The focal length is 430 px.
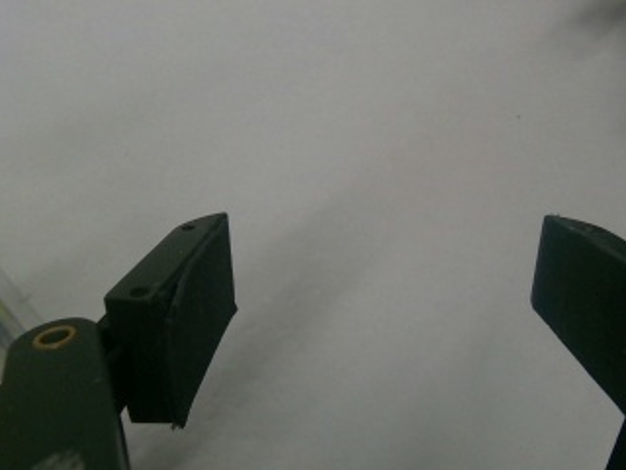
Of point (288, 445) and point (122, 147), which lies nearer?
point (288, 445)

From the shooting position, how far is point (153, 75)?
0.180 metres

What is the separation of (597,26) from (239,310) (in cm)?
31.5

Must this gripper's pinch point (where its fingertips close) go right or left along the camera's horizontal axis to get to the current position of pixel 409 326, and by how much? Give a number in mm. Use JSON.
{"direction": "right", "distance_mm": 20}

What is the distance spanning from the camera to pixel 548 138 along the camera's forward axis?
223mm

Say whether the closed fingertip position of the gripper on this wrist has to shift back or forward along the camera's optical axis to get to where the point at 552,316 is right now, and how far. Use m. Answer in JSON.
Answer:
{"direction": "back", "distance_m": 0.019}

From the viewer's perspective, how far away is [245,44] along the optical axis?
198mm

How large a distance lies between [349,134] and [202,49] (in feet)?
0.245

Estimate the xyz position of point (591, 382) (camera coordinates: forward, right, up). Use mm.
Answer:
(165, 114, -61)

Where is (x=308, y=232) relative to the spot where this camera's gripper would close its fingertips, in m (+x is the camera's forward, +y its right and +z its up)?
(0.055, -0.019, 0.003)

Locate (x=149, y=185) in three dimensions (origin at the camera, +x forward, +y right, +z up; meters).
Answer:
(0.159, -0.059, 0.018)

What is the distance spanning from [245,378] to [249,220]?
57 millimetres

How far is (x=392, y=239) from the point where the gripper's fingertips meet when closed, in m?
0.064

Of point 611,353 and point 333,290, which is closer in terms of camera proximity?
point 611,353

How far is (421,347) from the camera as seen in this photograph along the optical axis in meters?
0.156

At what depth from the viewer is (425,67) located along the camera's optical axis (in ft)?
0.730

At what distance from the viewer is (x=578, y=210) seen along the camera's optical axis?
0.205 metres

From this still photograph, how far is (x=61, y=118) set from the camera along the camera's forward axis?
16.3cm

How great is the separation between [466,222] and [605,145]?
119 mm

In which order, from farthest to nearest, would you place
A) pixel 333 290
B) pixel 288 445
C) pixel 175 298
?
pixel 333 290 > pixel 288 445 > pixel 175 298

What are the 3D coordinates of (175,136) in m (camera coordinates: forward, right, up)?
(0.170, -0.054, 0.039)

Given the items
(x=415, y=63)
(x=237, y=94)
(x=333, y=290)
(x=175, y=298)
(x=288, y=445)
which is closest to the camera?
(x=175, y=298)

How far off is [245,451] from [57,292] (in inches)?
3.02

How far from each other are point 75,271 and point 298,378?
81 mm

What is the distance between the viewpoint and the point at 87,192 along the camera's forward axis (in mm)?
153

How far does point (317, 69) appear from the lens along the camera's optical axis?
0.663ft

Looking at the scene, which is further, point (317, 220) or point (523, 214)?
point (523, 214)
